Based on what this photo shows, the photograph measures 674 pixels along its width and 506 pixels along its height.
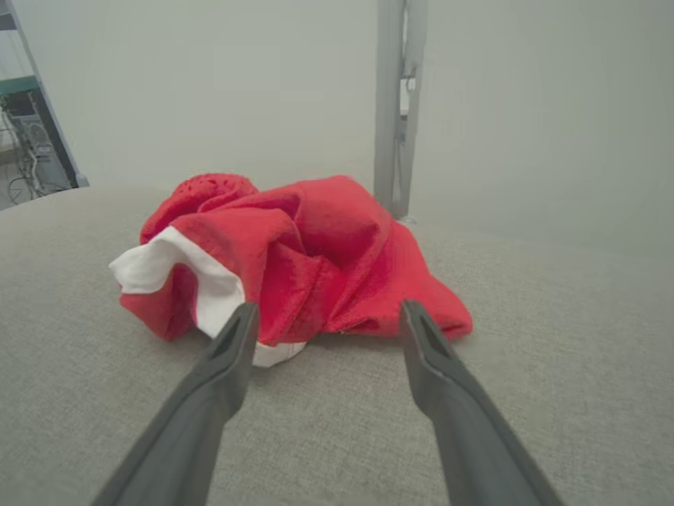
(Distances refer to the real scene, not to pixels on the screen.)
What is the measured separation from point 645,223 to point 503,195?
0.20 metres

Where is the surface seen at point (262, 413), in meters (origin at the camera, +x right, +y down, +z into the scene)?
(-0.038, 0.082, 0.171)

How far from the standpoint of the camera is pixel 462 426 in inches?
2.54

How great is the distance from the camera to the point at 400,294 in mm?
194

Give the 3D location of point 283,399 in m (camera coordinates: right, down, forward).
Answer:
(-0.028, 0.077, 0.177)

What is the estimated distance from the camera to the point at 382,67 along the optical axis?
1.899 feet

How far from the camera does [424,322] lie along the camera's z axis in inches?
3.56

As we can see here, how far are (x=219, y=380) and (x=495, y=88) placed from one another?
58.8 cm

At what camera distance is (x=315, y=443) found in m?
0.16

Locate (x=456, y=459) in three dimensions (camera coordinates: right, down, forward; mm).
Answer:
(23, 39, 63)

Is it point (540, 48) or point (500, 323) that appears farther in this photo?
point (540, 48)

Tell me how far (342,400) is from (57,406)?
16.0 cm

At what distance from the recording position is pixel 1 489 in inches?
5.67

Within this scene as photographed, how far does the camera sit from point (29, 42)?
2.841 feet

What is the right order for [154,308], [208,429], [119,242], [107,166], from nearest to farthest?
1. [208,429]
2. [154,308]
3. [119,242]
4. [107,166]

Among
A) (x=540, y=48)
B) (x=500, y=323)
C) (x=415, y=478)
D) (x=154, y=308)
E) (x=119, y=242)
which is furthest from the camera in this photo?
(x=540, y=48)

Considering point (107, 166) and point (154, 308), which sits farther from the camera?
point (107, 166)

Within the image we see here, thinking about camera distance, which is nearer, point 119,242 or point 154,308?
point 154,308

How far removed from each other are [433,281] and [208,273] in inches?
5.09

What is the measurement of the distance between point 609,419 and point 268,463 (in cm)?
16.9

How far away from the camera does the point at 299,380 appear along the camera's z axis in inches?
7.35

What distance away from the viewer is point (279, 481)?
0.14m

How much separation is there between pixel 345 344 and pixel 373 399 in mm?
41
